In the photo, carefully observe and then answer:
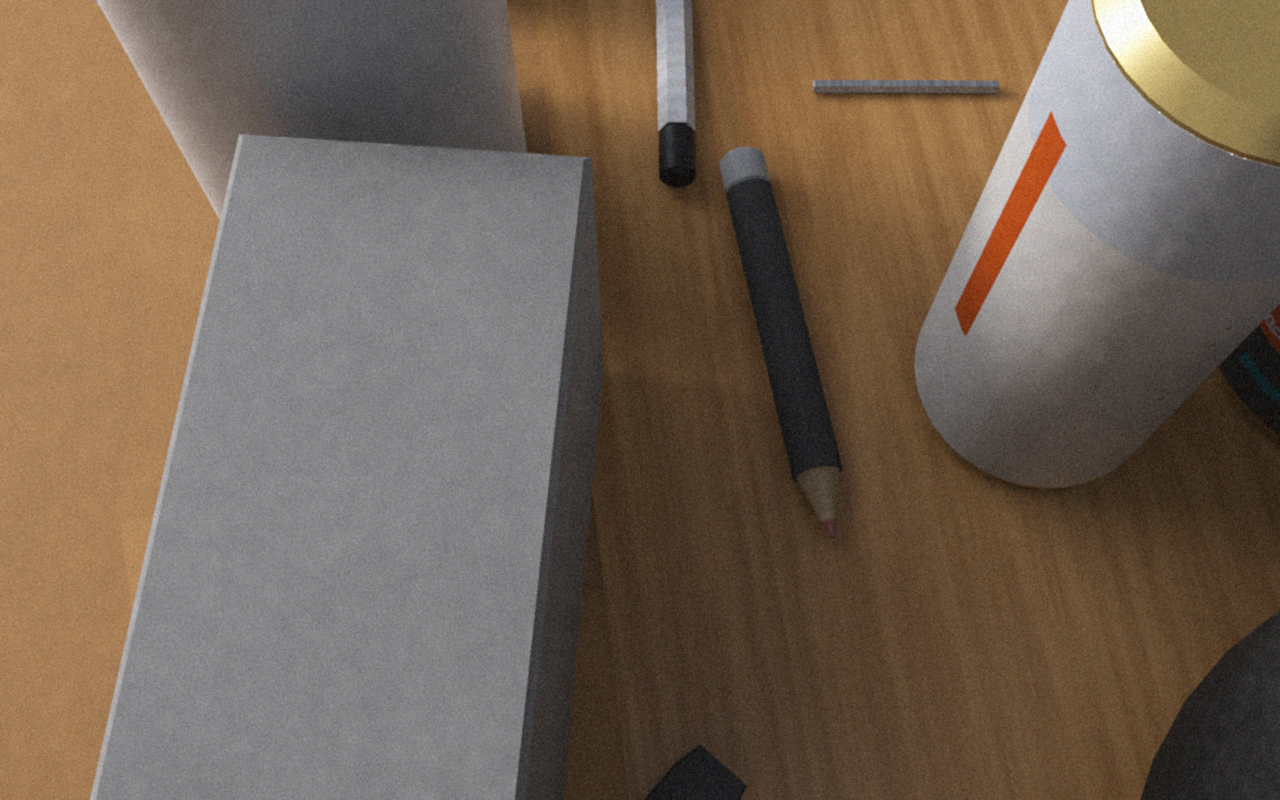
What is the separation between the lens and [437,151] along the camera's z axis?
8.70 inches

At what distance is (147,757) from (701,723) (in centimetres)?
12.0

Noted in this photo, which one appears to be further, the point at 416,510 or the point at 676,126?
the point at 676,126

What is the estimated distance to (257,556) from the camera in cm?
19.5

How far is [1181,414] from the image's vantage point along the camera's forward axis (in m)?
0.30

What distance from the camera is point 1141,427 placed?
25.9 cm

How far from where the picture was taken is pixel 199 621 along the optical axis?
19.1 cm

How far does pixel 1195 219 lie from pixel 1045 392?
0.212ft

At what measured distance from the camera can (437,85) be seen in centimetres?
24.1

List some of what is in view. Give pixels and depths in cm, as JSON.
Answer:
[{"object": "pen", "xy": [783, 332], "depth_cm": 29.4}]

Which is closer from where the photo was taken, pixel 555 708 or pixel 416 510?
pixel 416 510

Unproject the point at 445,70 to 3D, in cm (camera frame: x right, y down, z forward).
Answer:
(-3.5, -5.9, 24.0)

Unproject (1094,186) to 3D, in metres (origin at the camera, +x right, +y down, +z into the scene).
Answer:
(0.066, -0.031, 0.196)

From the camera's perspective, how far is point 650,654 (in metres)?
0.28

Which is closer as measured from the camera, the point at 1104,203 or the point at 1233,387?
the point at 1104,203

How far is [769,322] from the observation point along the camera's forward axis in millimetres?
296

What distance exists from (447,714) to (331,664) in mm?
18

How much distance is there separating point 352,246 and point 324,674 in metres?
0.07
